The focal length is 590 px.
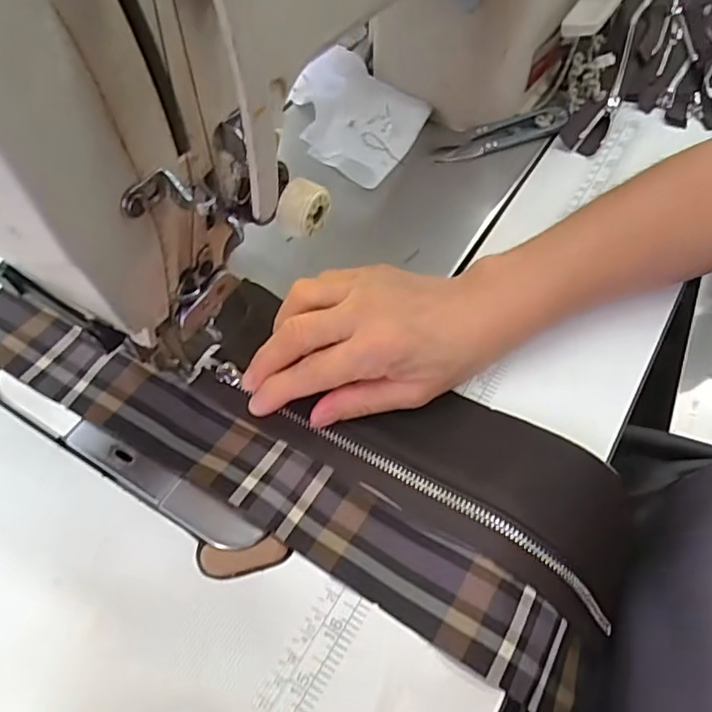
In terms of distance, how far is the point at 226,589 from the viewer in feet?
0.86

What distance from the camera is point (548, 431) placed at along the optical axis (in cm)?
29.3

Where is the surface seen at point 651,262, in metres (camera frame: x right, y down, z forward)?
(0.168, -0.053, 0.332)

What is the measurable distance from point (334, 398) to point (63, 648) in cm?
15.9

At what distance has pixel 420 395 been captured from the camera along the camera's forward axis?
293 mm

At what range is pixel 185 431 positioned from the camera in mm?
300

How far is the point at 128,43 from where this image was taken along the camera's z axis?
0.15 m

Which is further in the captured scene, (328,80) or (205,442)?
(328,80)

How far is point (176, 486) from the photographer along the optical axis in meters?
0.28

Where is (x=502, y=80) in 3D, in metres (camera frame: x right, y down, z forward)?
(0.102, -0.191, 0.414)

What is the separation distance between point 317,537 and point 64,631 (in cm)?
11.5

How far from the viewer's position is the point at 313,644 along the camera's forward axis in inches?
9.81

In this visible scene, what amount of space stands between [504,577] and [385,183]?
0.849ft

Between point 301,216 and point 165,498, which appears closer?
point 301,216

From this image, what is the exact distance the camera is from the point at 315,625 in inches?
9.96

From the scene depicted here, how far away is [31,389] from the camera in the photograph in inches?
12.40

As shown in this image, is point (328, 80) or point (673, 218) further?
point (328, 80)

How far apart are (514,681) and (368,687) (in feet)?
0.20

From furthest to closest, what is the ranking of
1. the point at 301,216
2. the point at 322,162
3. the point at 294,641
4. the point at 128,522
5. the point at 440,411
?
the point at 322,162
the point at 440,411
the point at 128,522
the point at 294,641
the point at 301,216

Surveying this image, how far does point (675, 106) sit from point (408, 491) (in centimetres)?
37.7

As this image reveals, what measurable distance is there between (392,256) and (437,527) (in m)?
0.21

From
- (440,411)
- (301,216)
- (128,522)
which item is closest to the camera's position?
(301,216)

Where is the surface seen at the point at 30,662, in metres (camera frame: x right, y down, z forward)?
(-0.136, 0.129, 0.242)
